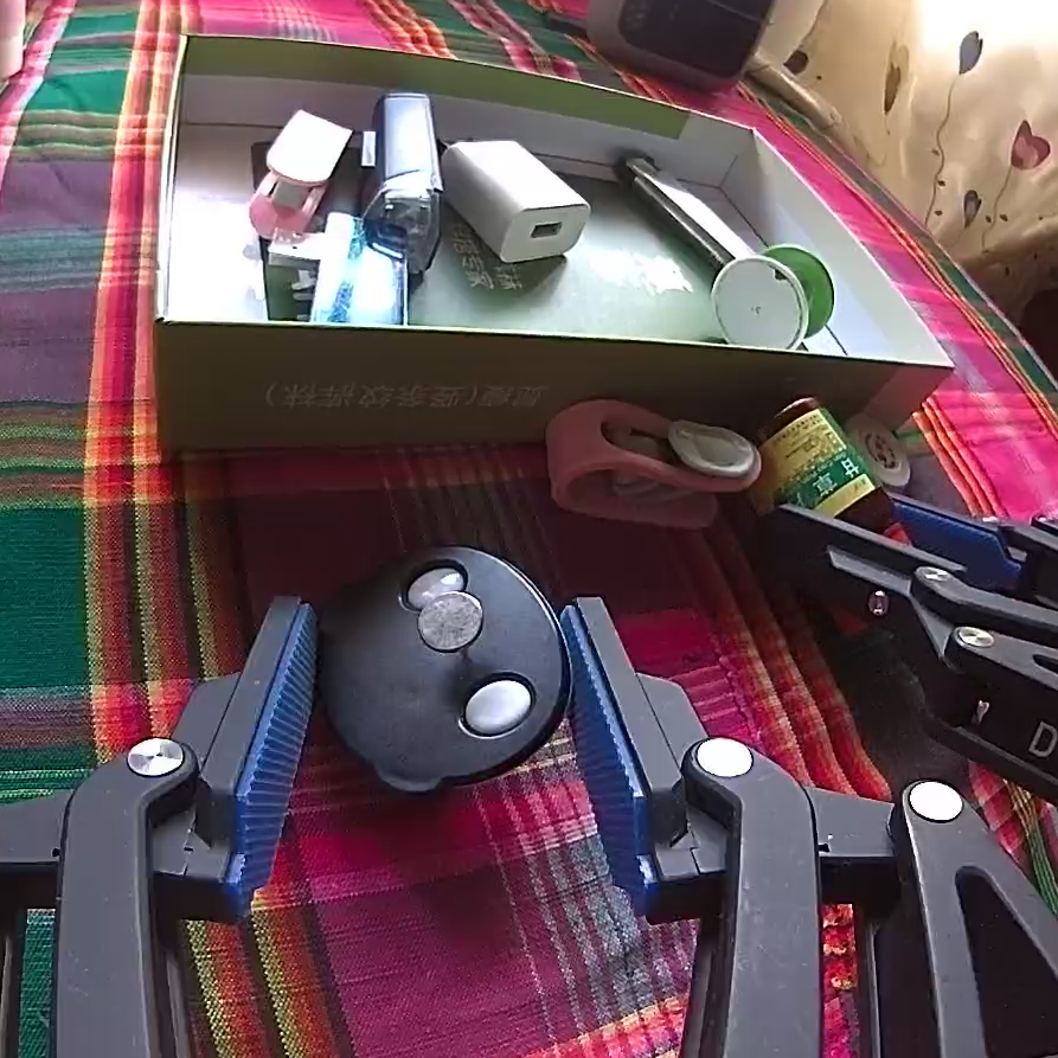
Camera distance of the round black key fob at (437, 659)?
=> around 0.11 meters
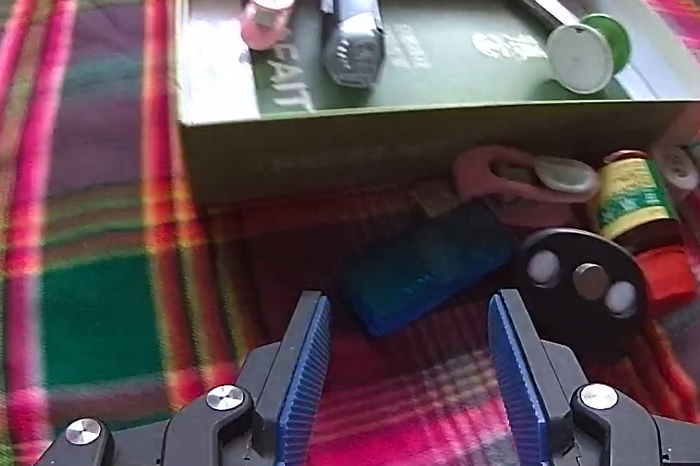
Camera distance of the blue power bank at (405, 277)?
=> around 0.13 meters
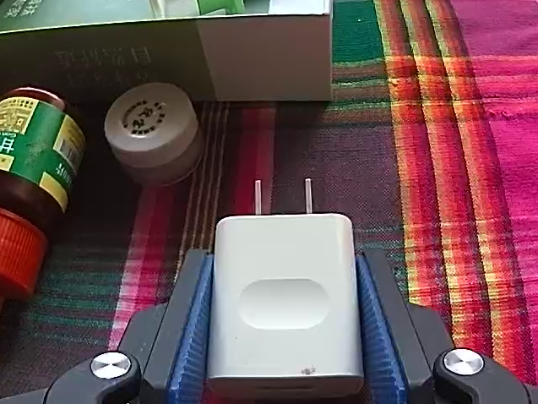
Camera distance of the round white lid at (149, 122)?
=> around 0.14 meters
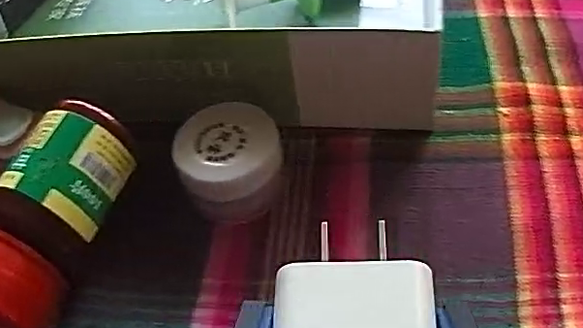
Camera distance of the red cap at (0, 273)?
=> around 0.12 meters
